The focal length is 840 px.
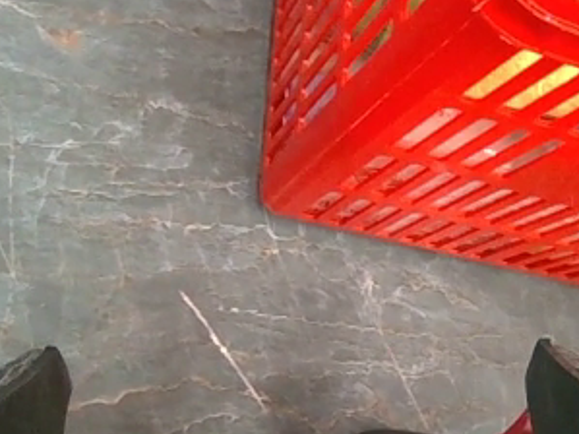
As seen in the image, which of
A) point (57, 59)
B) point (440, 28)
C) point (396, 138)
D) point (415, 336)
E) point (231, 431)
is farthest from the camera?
point (415, 336)

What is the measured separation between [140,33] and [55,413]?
31.3 cm

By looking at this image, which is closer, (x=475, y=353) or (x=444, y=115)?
(x=444, y=115)

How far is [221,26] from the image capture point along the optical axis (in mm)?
447

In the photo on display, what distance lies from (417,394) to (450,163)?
15.1 centimetres

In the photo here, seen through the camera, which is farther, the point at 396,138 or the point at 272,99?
the point at 272,99

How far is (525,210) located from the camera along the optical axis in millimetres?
368

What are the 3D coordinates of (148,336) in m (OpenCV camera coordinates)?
(-0.063, 0.054, 0.375)

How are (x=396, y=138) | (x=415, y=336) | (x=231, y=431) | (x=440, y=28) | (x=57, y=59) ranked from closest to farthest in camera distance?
(x=440, y=28)
(x=396, y=138)
(x=231, y=431)
(x=57, y=59)
(x=415, y=336)

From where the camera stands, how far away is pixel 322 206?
401mm

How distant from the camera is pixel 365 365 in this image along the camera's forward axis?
418 mm

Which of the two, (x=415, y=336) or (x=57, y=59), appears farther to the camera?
(x=415, y=336)

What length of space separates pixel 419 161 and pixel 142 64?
0.539 feet

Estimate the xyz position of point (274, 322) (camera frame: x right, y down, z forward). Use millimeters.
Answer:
(-7, 51, 404)

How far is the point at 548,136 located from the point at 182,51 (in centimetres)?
20.9

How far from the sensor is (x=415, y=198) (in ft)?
1.22

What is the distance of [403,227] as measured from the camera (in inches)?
16.28

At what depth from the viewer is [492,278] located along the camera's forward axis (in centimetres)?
47.0

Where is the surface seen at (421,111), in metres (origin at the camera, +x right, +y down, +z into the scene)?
(0.044, -0.035, 0.282)

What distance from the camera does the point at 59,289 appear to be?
1.202ft

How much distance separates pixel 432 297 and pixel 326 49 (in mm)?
165

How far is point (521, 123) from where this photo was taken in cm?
28.5

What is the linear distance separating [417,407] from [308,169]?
0.476 ft
